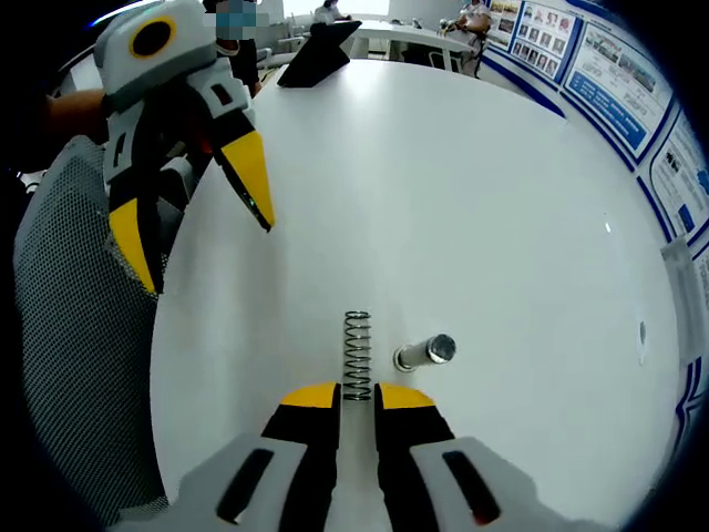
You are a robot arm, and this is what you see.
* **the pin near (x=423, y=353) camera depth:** 8 centimetres.
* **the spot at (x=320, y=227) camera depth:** 17 centimetres.
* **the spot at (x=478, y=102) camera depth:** 30 centimetres.
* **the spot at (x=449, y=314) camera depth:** 14 centimetres.
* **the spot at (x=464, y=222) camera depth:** 17 centimetres.
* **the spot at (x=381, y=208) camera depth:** 18 centimetres.
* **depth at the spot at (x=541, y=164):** 23 centimetres.
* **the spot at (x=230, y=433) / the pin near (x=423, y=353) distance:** 13 centimetres.
